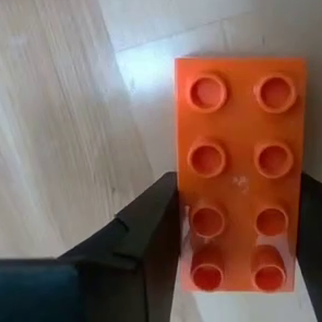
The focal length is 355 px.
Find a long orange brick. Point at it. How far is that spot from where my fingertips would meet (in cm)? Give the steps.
Where the fingertips would meet: pixel (232, 190), depth: about 11.0 cm
Long orange brick: pixel (240, 175), depth: about 8.9 cm
Forward = object depth - fingertip depth = 8.9 - 11.0 = -2.1 cm
Right of the fingertips: about 0.0 cm
Down from the fingertips: about -0.7 cm
Distance = sqrt(forward^2 + right^2 + down^2) = sqrt((-2.1)^2 + 0.0^2 + (-0.7)^2) = 2.2 cm
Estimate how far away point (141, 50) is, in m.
0.10
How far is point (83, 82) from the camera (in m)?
0.11
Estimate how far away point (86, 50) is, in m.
0.10
